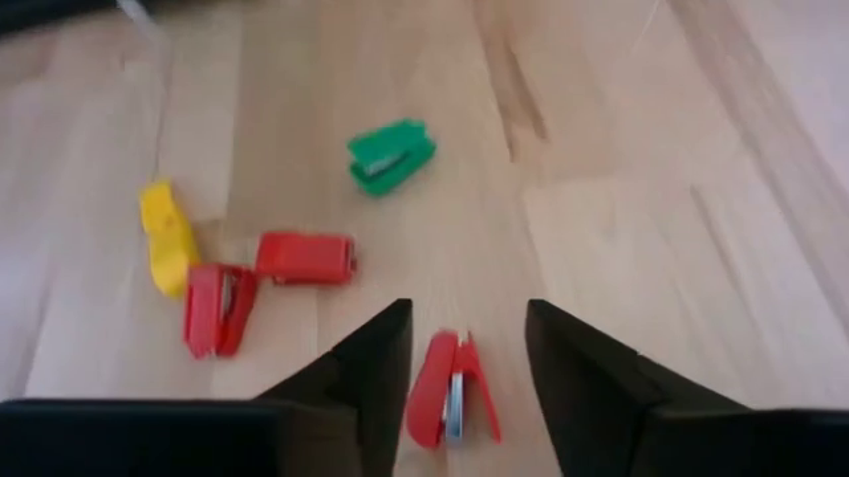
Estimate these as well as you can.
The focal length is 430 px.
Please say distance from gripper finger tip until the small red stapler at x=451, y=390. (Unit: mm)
About 49 mm straight-line.

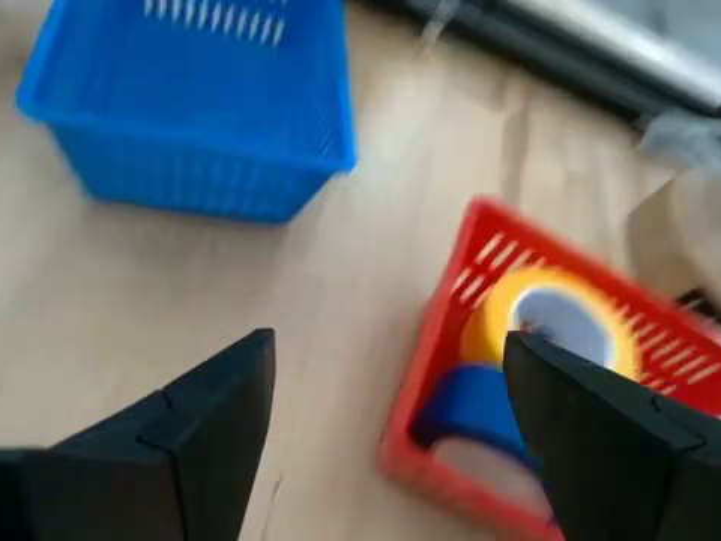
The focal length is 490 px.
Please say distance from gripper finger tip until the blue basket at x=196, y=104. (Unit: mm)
About 191 mm straight-line.

